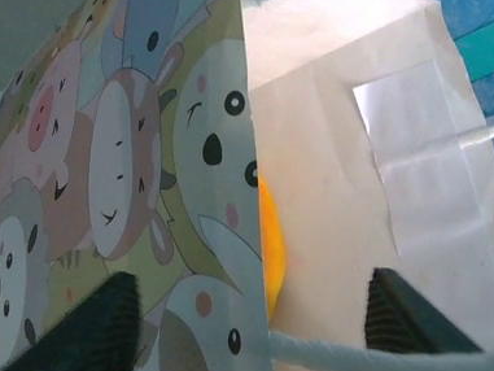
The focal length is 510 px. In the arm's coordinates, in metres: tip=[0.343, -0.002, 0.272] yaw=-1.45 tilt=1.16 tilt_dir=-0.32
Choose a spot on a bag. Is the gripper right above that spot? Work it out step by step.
Bag: at (113, 160)
Where the gripper would land: (225, 302)
Offset right in the picture ≈ -0.005 m
Offset up in the picture ≈ 0.046 m
Picture right, in the arm's axes = (cos(yaw), sin(yaw)) = (cos(-1.45), sin(-1.45)) = (0.121, -0.993)
Picture up, in the arm's axes = (-sin(yaw), cos(yaw)) = (0.993, 0.121)
Move = offset right · picture right + offset up · picture up = -0.005 · (0.121, -0.993) + 0.046 · (0.993, 0.121) = (0.045, 0.011) m
Target = tip + move = (0.343, -0.002) + (0.045, 0.011) = (0.388, 0.009) m
Length of the move = √(0.045² + 0.011²) = 0.046 m
Lined up (within 0.02 m)? 0.046 ≥ 0.02, so no
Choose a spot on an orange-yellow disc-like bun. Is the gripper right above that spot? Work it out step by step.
Orange-yellow disc-like bun: at (275, 231)
Where the gripper would land: (225, 302)
Offset right in the picture ≈ 0.110 m
Offset up in the picture ≈ 0.057 m
Picture right, in the arm's axes = (cos(yaw), sin(yaw)) = (cos(-1.45), sin(-1.45)) = (0.121, -0.993)
Picture up, in the arm's axes = (-sin(yaw), cos(yaw)) = (0.993, 0.121)
Move = offset right · picture right + offset up · picture up = 0.110 · (0.121, -0.993) + 0.057 · (0.993, 0.121) = (0.070, -0.102) m
Target = tip + move = (0.343, -0.002) + (0.070, -0.102) = (0.413, -0.104) m
Length of the move = √(0.070² + (-0.102)²) = 0.124 m
Lined up (within 0.02 m)? 0.124 ≥ 0.02, so no
